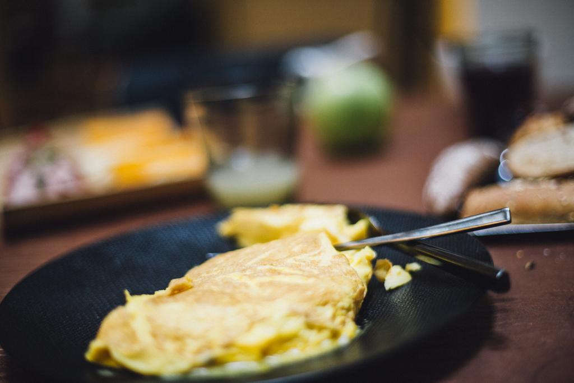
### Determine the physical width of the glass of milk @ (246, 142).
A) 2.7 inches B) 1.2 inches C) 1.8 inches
A

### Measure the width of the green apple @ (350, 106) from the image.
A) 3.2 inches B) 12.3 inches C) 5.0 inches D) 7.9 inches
A

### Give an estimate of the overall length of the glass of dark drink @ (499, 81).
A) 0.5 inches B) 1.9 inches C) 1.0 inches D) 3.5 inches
D

